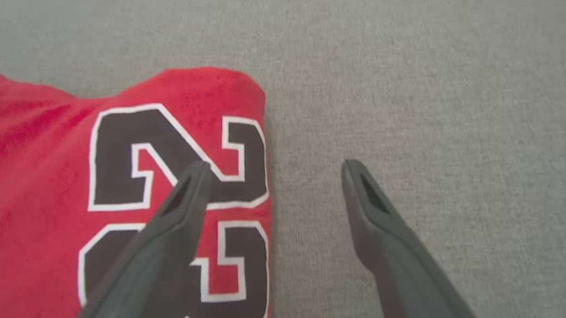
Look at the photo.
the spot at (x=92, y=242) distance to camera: 0.133 m
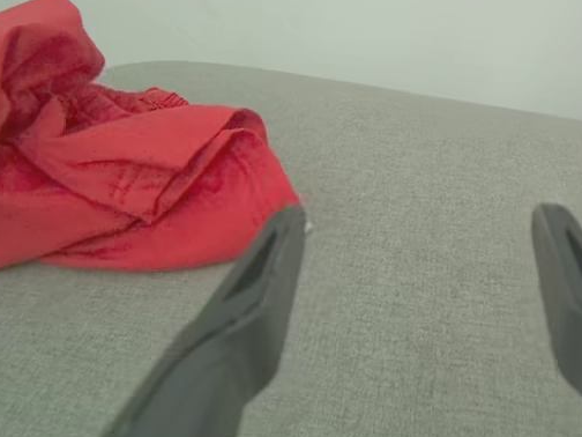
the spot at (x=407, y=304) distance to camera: 0.253 m
